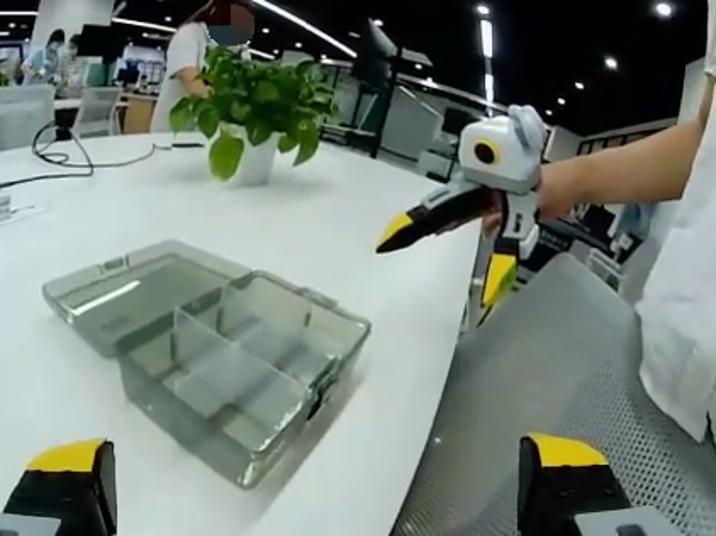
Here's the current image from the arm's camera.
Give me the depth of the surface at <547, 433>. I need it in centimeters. 19.2cm.
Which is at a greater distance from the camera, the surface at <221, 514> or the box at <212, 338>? That would be the box at <212, 338>.
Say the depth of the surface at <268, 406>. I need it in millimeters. The camera is 211mm from the surface at <268, 406>.
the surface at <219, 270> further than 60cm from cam No.
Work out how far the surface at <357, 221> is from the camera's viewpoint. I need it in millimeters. It's 718mm away.
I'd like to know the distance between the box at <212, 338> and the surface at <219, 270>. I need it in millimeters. It's about 130mm.
